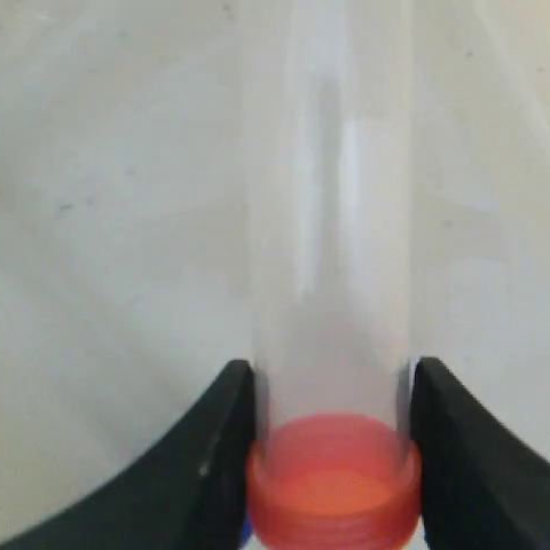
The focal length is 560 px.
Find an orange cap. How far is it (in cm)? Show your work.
Position in the image: (332, 494)
Opposite edges: (248, 481), (419, 481)
Apparent span = 419 - 248 = 171 px
True span ≈ 2.9 cm
Distance = focal length · true span / apparent span = 560 · 2.9 / 171 = 9.5 cm
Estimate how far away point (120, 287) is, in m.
0.14
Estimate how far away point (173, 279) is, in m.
0.14
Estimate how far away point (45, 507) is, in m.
0.16
